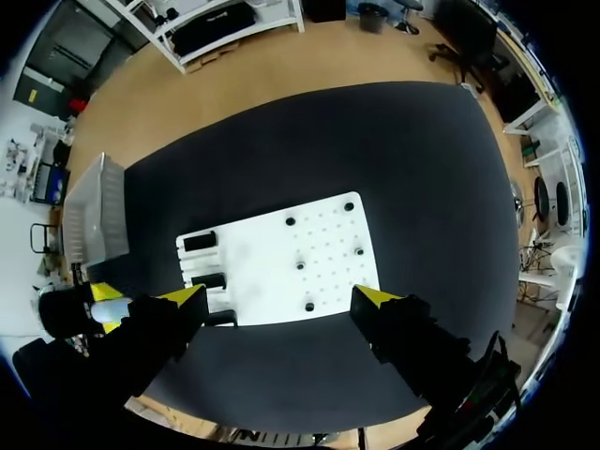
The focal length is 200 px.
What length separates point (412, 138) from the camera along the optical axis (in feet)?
0.823

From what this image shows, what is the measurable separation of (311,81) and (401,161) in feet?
3.835

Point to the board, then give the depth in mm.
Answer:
(282,258), 267 mm

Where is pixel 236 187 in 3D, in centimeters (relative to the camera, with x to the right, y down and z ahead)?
(-7.6, -4.7, 29.3)

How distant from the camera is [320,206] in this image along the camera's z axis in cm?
26.5

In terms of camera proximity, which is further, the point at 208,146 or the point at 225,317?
the point at 208,146

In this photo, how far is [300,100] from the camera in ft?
0.945

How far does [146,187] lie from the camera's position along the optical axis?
33.1 cm

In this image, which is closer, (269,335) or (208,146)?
(269,335)

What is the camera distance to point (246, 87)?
116.5cm

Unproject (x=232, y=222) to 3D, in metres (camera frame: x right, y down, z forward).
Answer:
(-0.079, 0.006, 0.284)

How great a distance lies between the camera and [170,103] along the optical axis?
1.295 metres

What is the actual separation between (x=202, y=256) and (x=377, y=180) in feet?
0.938

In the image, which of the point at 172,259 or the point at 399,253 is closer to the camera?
the point at 399,253

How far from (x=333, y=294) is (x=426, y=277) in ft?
0.476

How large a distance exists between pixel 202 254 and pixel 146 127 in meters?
1.765

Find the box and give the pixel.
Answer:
[93, 211]

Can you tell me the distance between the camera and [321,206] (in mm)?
265

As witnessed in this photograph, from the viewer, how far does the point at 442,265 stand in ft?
0.749
